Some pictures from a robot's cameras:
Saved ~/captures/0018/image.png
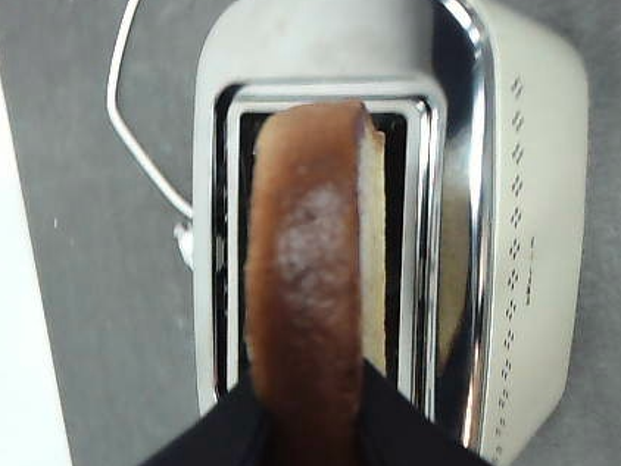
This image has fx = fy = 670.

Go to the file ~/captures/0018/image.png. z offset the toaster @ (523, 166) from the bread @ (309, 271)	19.6 cm
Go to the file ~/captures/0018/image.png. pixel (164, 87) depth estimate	59.2 cm
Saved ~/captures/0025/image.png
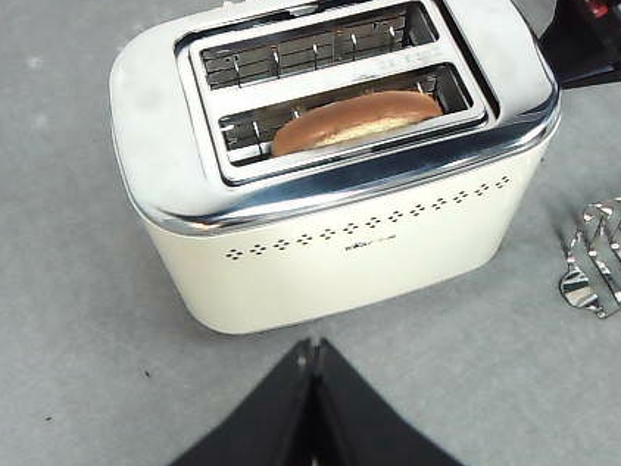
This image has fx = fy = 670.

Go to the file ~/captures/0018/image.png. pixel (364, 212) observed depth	10.5 cm
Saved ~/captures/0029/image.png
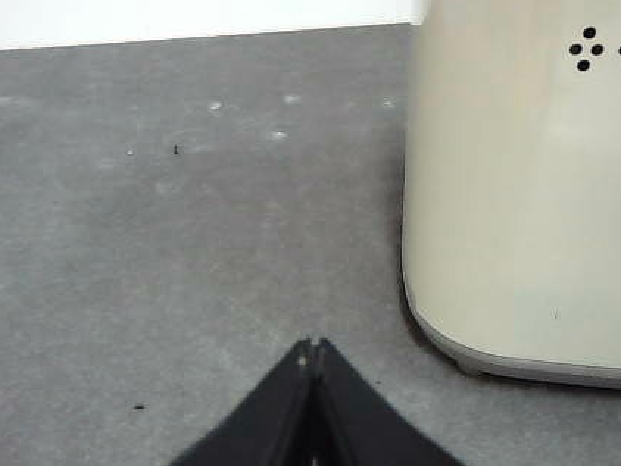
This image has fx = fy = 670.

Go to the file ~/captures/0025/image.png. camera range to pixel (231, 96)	37.7 cm
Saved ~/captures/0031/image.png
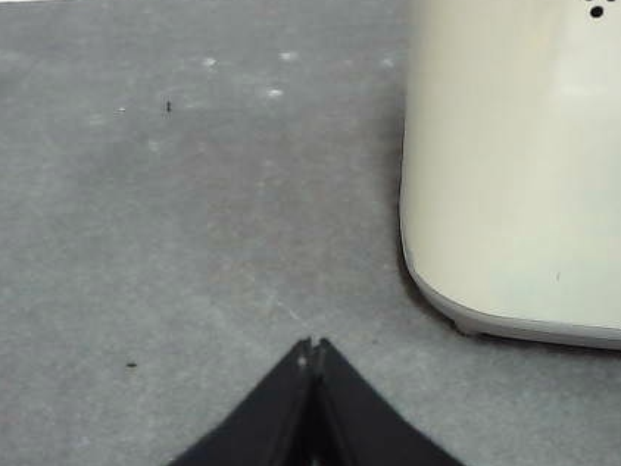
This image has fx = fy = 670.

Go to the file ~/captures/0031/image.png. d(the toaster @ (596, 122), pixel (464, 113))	4.1 cm
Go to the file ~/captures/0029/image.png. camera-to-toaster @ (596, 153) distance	20.9 cm
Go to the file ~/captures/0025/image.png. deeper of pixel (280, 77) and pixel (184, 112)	pixel (280, 77)
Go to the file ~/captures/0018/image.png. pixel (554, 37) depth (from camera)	35.3 cm
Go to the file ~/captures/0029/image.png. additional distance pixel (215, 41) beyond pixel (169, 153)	22.5 cm
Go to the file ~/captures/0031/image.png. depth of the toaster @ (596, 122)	20.3 cm
